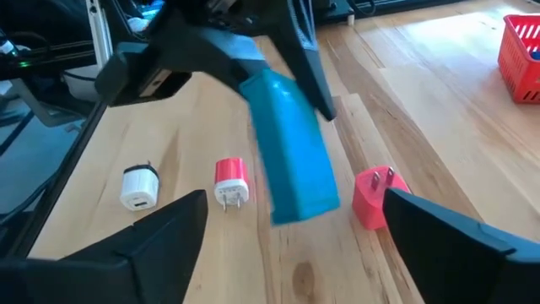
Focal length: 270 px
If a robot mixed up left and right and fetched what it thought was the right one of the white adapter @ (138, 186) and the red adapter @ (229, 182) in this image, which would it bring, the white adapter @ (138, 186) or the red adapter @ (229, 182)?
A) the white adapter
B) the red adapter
A)
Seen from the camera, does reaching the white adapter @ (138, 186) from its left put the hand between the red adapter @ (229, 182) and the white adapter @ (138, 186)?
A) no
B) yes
A)
